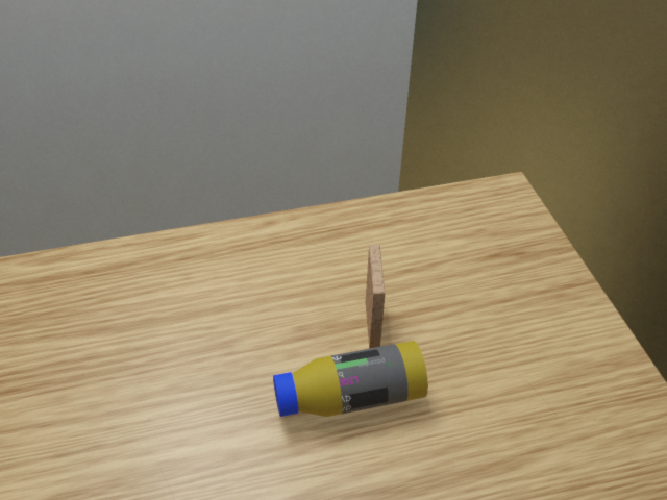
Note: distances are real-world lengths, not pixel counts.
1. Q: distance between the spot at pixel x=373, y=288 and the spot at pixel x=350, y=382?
~72 mm
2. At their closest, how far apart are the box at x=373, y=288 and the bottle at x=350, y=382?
~17 mm
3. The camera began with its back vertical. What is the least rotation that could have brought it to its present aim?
~45 deg
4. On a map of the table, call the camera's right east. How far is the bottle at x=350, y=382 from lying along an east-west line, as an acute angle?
~13 deg
